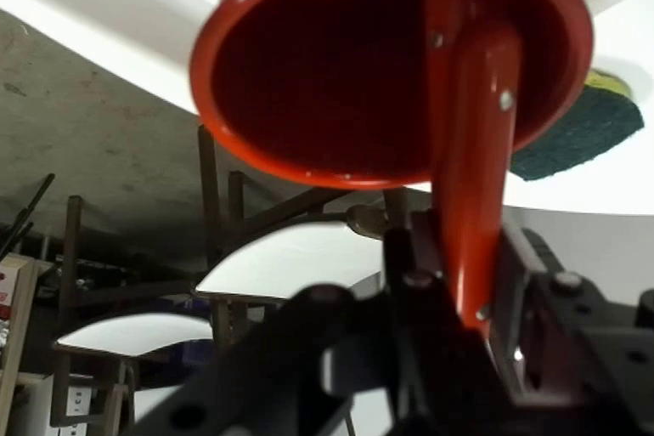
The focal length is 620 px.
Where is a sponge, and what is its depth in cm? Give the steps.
Position in the image: (577, 134)
Opposite edges: (543, 179), (629, 85)
Size in pixels = sqrt((629 - 543)^2 + (179 - 85)^2) = 127 px
Physical size: about 5.9 cm
Depth = focal length * physical size / size in pixels = 620 * 5.9 / 127 = 28.8 cm
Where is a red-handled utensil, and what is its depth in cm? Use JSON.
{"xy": [480, 172], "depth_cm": 13.3}
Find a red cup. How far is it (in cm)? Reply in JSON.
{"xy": [273, 155], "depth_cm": 16.5}
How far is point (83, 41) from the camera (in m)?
0.215
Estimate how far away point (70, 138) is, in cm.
164.3
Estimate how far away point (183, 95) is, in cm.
24.8
